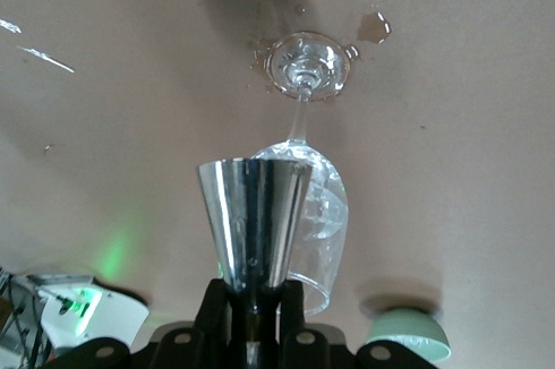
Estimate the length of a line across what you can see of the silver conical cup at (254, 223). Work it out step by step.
Real size ≈ 4.9 cm
Endpoints: (254, 159), (254, 312)
Size in pixels = 312 - 159 = 153 px
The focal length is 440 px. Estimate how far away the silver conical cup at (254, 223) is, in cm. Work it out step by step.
Distance from the camera = focal length * real size / size in pixels = 440 * 4.9 / 153 = 14.1 cm
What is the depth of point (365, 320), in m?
0.784
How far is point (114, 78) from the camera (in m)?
0.405
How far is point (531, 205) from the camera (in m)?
0.462
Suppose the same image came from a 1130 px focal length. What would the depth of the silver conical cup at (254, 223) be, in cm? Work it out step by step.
Distance from the camera = focal length * real size / size in pixels = 1130 * 4.9 / 153 = 36.2 cm
